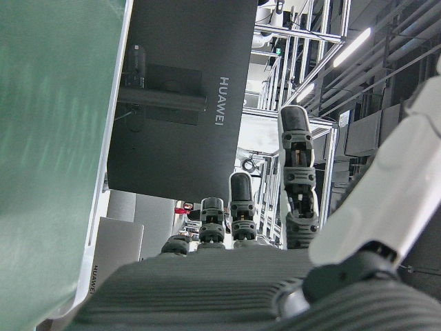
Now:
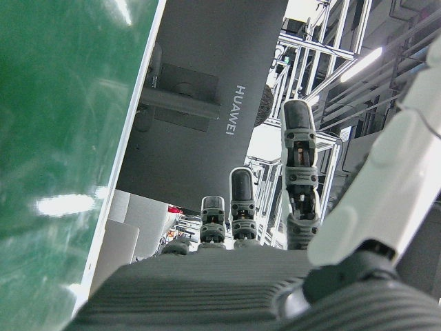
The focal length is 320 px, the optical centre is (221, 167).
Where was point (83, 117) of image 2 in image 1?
[63, 104]
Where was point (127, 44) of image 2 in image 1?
[97, 41]
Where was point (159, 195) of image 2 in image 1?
[159, 192]
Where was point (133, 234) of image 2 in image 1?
[139, 234]
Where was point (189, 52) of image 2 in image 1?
[172, 50]
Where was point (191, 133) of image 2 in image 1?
[183, 128]
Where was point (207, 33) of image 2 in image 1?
[186, 31]
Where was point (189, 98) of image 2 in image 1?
[176, 94]
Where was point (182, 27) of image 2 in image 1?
[162, 27]
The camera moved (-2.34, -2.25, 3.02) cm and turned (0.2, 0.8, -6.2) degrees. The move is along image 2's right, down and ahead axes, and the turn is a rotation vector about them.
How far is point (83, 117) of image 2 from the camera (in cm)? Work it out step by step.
In image 1: (63, 104)
Lens distortion: small
Corrected for the turn = (63, 104) rotated by (-0.2, -0.8, 6.2) degrees = (65, 88)
Disparity in y = 88 - 117 = -29 px
Pixels from centre = 88 - 167 = -79 px
Depth = (focal length · move down - pixels from centre · move ahead) / disparity = (320 · (-2.25) - (-79) · 3.02) / (-29) = (-720 - (-238.58)) / (-29) = -481.42 / (-29) = 16.6 cm
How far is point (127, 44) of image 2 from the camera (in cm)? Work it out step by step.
In image 1: (97, 41)
Lens distortion: small
Corrected for the turn = (97, 41) rotated by (-0.2, -0.8, 6.2) degrees = (106, 29)
Disparity in x = 106 - 127 = -21 px
Pixels from centre = 106 - 221 = -115 px
Depth = (focal length · move right - pixels from centre · move ahead) / disparity = (320 · (-2.34) - (-115) · 3.02) / (-21) = (-748.8 - (-347.3)) / (-21) = -401.5 / (-21) = 19.1 cm
